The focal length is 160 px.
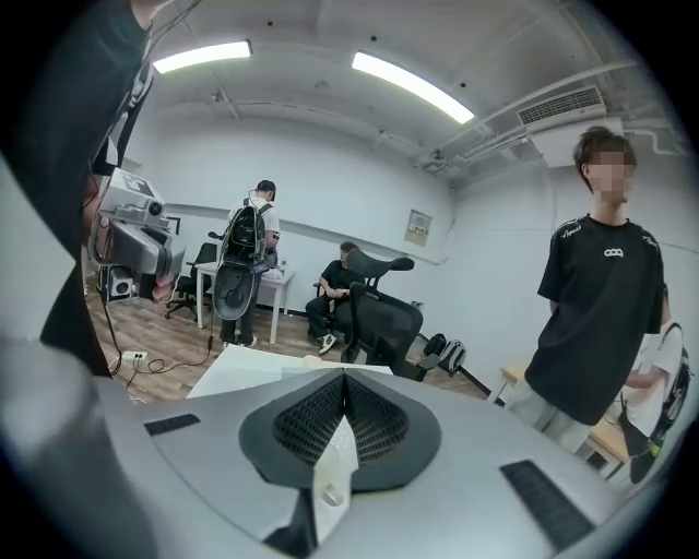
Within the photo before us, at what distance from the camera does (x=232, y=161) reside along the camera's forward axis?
75.03 inches

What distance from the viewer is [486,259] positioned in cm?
204.5

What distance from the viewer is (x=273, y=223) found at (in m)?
1.287

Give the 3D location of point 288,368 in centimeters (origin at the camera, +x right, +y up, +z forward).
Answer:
(-18.5, -26.4, 48.2)

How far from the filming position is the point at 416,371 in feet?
3.501

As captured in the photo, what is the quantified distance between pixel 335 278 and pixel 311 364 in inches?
66.97

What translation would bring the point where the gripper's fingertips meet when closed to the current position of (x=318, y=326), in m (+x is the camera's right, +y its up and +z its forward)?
(-0.333, -0.439, 1.834)

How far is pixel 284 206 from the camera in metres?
2.260

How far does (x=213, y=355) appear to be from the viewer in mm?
1294

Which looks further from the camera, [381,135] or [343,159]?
[343,159]

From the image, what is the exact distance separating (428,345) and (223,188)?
4194 mm

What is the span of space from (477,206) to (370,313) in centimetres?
288.1

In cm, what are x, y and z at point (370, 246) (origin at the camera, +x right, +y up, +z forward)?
(40.4, 67.1, 269.4)

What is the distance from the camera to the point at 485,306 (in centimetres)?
196.3

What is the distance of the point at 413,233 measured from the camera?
2740 mm

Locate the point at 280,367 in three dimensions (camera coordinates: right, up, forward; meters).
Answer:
(-0.214, -0.261, 0.480)

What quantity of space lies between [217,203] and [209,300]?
5.151 ft

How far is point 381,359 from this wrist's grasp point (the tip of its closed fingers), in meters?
0.990

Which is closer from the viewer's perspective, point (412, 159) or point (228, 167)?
point (228, 167)

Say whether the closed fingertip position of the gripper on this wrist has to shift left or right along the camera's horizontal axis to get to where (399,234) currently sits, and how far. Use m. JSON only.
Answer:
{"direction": "right", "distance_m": 0.913}

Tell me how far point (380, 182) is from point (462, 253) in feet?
6.095

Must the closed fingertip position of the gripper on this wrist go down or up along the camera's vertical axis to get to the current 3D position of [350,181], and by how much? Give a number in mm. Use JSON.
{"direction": "up", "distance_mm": 1710}

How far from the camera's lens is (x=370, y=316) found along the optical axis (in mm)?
960

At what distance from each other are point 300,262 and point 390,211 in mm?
1713

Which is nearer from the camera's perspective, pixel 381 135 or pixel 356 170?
pixel 381 135
